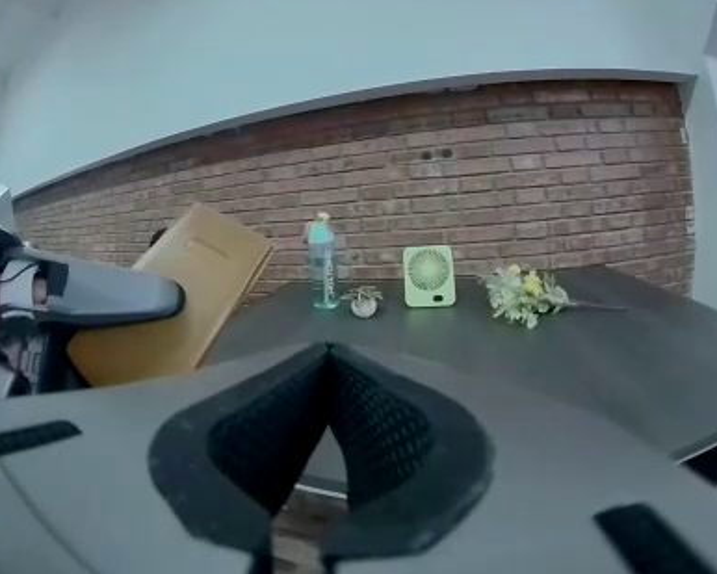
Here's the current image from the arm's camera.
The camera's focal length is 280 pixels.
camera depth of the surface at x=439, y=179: 0.915 meters
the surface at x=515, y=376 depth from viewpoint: 0.437 meters
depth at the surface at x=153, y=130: 0.957 meters
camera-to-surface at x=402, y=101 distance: 0.855 meters
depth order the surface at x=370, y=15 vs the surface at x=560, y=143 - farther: the surface at x=560, y=143
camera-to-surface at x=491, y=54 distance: 0.640 meters
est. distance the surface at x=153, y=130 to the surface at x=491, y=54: 1.436 meters
